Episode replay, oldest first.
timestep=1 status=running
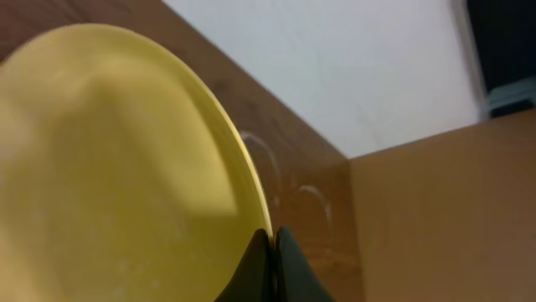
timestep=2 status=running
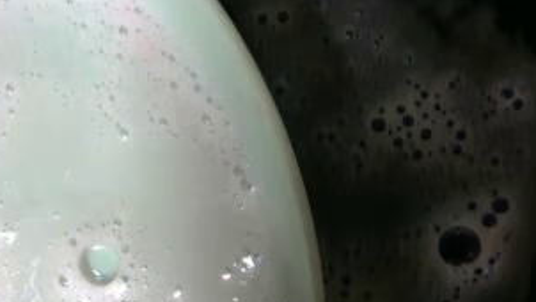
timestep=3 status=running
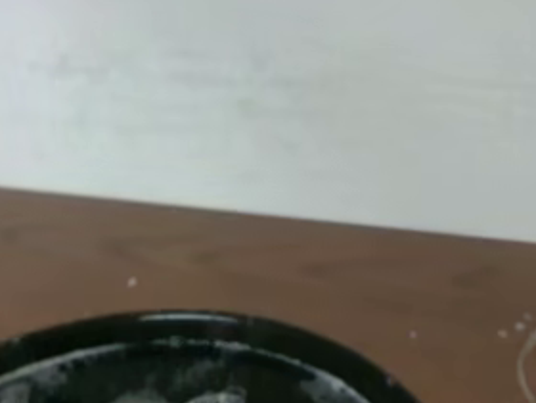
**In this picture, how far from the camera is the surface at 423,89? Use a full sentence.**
The camera's distance to the surface at 423,89 comes out to 22.9 inches.

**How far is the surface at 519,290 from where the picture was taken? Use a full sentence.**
The surface at 519,290 has a depth from the camera of 20.6 inches.

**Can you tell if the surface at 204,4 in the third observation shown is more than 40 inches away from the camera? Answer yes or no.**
No

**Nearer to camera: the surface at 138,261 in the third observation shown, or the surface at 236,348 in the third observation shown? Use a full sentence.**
From the camera's viewpoint, the closer of the surface at 138,261 in the third observation shown and the surface at 236,348 in the third observation shown is the surface at 236,348 in the third observation shown.

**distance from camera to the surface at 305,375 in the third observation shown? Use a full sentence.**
The distance from the camera to the surface at 305,375 in the third observation shown is 16.4 inches.

